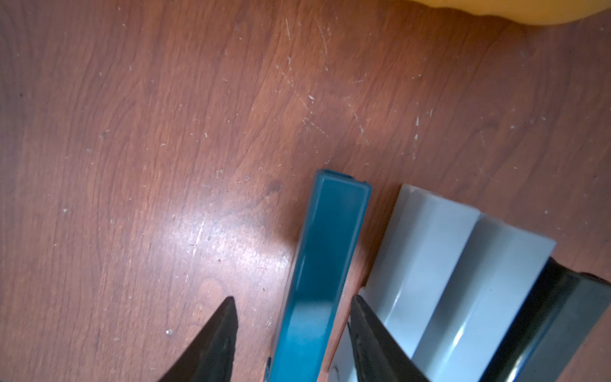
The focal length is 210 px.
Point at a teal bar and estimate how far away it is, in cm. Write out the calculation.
Location: (317, 264)
Endpoints: (292, 274), (343, 288)
Size in the image = √((343 − 292)² + (288 − 274)²) = 53 px
Actual size ≈ 2.7 cm
Distance from the camera = focal length × actual size ÷ size in the image = 210 × 2.7 ÷ 53 = 10.7 cm
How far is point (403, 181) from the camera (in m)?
0.13
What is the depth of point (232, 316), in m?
0.09
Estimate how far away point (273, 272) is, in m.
0.14
